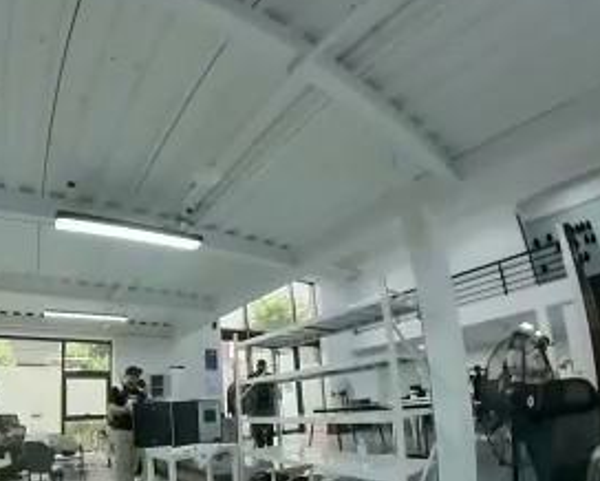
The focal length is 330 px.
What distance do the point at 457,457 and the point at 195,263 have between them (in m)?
3.393

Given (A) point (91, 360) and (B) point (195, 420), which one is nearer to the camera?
(B) point (195, 420)

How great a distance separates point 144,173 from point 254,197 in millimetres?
963

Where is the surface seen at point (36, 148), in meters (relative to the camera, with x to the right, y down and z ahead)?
(-1.760, -0.764, 1.954)

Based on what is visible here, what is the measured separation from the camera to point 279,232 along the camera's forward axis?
363.2cm

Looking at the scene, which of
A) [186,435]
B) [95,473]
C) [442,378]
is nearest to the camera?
[442,378]

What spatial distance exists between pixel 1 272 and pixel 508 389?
5127 millimetres

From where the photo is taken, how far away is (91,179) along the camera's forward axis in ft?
7.814

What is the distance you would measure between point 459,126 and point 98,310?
4622 millimetres

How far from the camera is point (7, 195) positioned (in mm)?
2092

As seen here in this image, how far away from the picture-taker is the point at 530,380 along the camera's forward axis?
1713 millimetres

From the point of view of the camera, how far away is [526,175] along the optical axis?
2.504 m

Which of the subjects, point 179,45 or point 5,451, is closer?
point 179,45

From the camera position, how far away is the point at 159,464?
8.651 ft

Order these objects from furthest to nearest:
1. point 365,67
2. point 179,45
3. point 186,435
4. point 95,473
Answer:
point 95,473 → point 186,435 → point 365,67 → point 179,45

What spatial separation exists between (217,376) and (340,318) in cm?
263.3

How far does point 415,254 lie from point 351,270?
184.5 cm

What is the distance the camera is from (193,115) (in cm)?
213.9

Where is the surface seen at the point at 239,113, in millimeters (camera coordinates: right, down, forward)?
(-368, -835, 2200)

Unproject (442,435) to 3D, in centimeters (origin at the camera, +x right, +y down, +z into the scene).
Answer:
(114.6, 138.9, 219.2)

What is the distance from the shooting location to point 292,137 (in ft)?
8.103

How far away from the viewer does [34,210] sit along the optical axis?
2.190 meters

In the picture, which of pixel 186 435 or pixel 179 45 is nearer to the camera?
pixel 179 45
